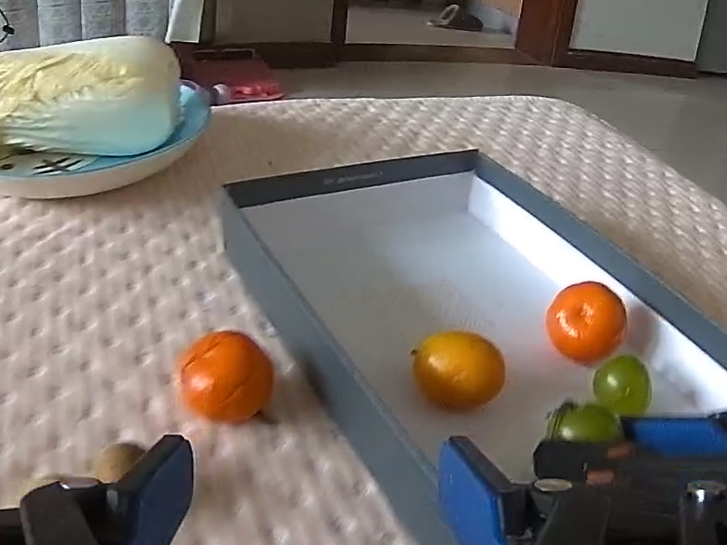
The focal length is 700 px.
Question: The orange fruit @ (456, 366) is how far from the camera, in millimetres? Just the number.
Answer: 282

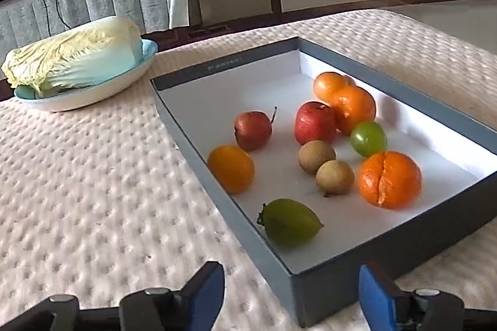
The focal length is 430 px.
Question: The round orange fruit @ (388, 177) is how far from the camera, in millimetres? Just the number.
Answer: 262

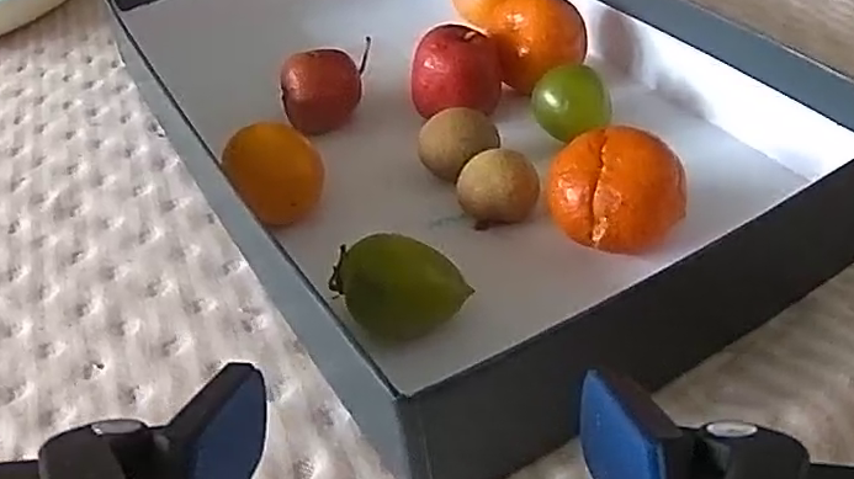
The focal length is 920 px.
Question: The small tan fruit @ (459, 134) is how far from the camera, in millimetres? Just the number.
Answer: 299

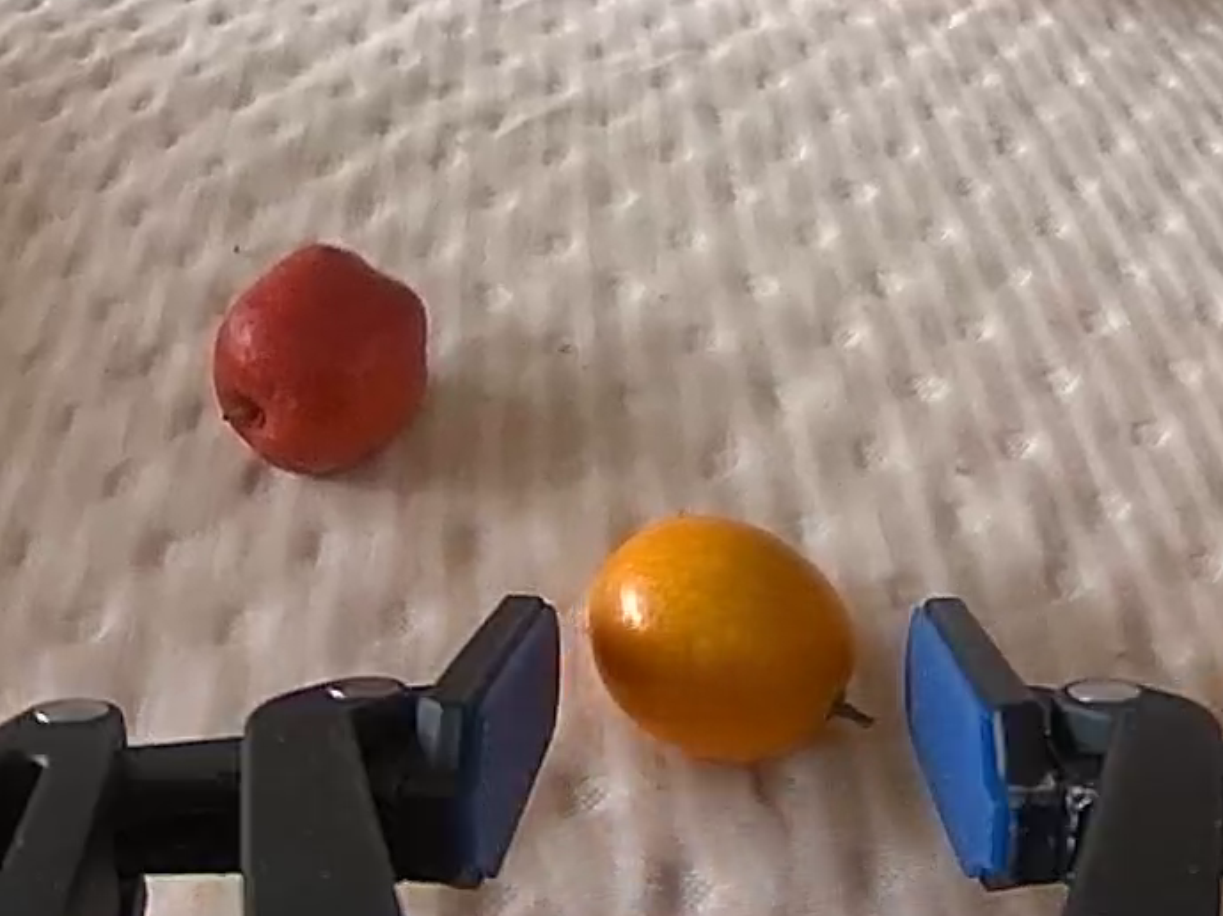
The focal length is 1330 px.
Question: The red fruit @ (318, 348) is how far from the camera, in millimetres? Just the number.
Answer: 199

